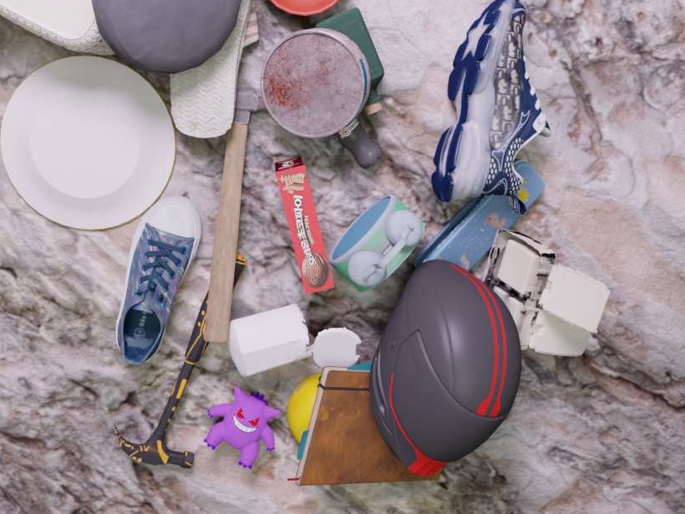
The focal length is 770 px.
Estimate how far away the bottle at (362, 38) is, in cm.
98.7
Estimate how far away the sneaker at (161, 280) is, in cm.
101.2
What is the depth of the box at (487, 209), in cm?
103.5
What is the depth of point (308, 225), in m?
0.962
